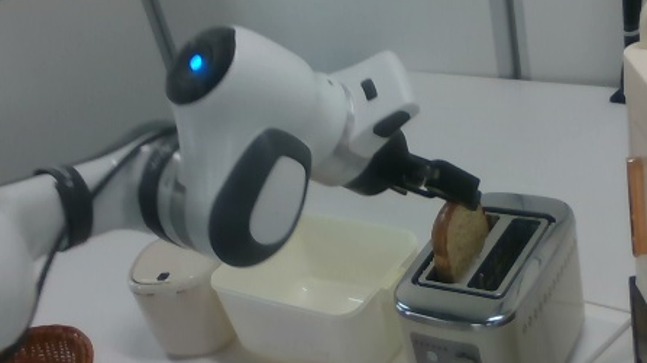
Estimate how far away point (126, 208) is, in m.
0.728
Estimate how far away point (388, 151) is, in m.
0.788
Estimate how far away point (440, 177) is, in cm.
80.3
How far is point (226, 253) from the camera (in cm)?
67.7
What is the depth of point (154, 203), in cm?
70.4
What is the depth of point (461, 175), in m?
0.820
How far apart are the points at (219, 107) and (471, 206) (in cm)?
33.0
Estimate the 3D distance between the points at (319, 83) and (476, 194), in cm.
23.6
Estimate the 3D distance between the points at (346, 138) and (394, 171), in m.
0.084
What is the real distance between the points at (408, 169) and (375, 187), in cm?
3.6
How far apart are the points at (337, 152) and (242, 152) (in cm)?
10.2
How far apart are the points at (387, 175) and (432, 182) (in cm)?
4.2
